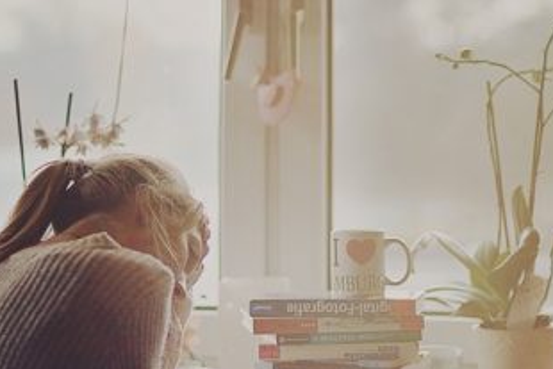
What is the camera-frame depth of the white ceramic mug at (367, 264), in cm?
258.6
